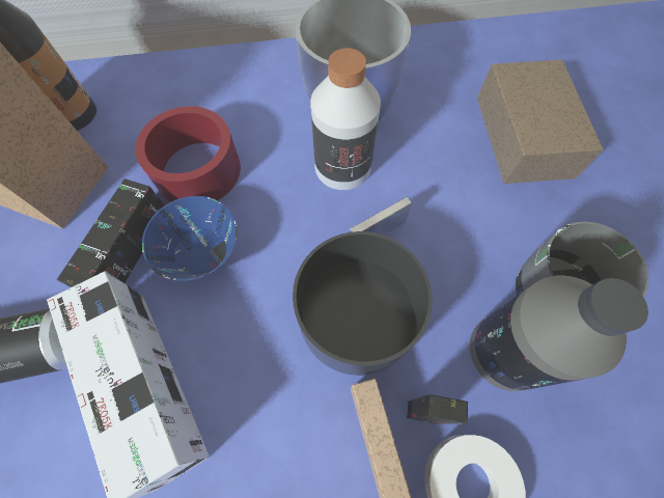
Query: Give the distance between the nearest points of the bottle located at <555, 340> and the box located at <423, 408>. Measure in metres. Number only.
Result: 0.048
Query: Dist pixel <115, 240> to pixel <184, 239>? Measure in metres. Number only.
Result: 0.063
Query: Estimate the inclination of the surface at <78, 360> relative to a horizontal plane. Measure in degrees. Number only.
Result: 0
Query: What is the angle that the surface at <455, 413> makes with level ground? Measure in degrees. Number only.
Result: 0
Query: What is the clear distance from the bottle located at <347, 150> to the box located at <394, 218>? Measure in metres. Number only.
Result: 0.054
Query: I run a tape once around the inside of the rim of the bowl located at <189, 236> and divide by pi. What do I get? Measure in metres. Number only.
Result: 0.084
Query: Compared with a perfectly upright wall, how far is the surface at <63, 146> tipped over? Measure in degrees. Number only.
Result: 0
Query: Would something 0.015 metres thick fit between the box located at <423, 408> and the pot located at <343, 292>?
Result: yes
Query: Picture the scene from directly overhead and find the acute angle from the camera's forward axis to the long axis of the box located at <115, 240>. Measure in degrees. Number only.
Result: 19
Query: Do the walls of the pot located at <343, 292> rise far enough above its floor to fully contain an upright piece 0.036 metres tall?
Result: yes
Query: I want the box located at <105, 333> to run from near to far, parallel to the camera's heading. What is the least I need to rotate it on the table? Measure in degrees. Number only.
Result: 31
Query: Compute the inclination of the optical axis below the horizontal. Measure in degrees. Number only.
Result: 66
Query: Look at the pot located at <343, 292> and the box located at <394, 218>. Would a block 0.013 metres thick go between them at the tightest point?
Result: no
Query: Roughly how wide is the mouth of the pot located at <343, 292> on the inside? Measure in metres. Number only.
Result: 0.104
